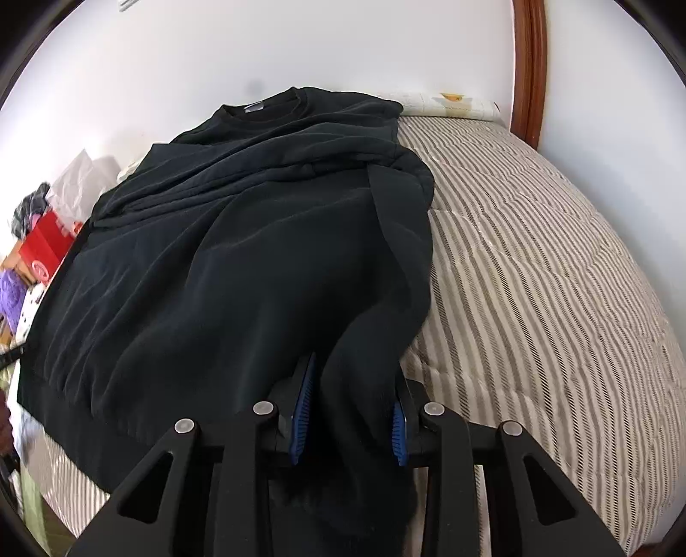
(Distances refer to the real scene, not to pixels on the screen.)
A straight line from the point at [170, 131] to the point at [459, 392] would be 717 millimetres long.
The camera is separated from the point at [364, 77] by 395 millimetres.
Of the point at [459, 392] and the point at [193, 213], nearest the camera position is the point at [459, 392].
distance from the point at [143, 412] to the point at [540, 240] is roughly 299 millimetres
